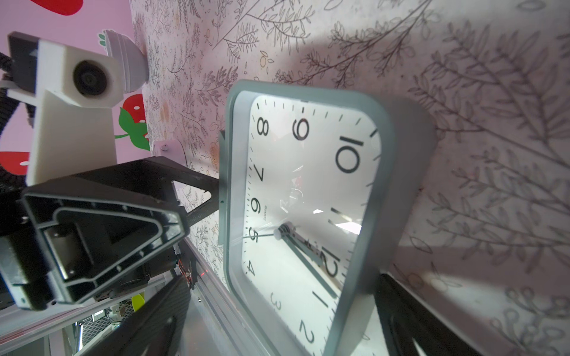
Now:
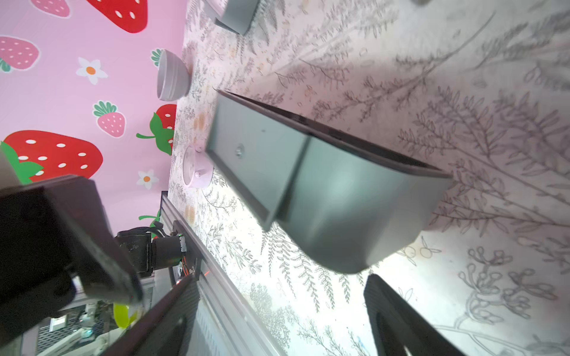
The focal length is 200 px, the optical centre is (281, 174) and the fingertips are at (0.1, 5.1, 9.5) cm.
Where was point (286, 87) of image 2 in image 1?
[238, 57]
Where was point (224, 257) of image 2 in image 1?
[214, 261]
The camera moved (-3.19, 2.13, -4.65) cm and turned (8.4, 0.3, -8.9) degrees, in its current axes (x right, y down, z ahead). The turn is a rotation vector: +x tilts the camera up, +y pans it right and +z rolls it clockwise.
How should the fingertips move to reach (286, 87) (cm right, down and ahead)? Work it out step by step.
Match in image 1: (238, 57)
Lens distortion: small
Without the rotation = (238, 57) rotated by (-8.4, -0.3, 8.9) degrees = (255, 89)
Shift in x = 255 - 286 = -31 px
Pixels from centre = 255 - 281 = -26 px
Depth = (focal length * move right - pixels from centre * move ahead) / shift = (200 * (-3.19) - (-26) * (-4.65)) / (-31) = (-638 - 120.9) / (-31) = -758.9 / (-31) = 24.5 cm
Right of the camera ~ 0.6 cm
Down from the camera ~ -10.0 cm
Offset = (right, down, depth) - fingertips = (0.6, -10.0, 24.5) - (0.1, 5.1, 9.5) = (0.5, -15.1, 15.0) cm
Between the fingers? no
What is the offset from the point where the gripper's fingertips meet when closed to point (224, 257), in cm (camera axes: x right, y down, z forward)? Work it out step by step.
Match in image 1: (214, 261)
Lens distortion: small
Without the rotation = (214, 261) rotated by (-8.4, -0.3, 8.9) degrees = (192, 286)
Shift in x = 192 - 224 = -32 px
Pixels from centre = 192 - 281 = -89 px
Depth = (focal length * move right - pixels from centre * move ahead) / shift = (200 * (-3.19) - (-89) * (-4.65)) / (-32) = (-638 - 413.85) / (-32) = -1051.85 / (-32) = 32.9 cm
Right of the camera ~ -9.3 cm
Down from the camera ~ 12.8 cm
Offset = (right, down, depth) - fingertips = (-9.3, 12.8, 32.9) - (0.1, 5.1, 9.5) = (-9.4, 7.7, 23.4) cm
Between the fingers? no
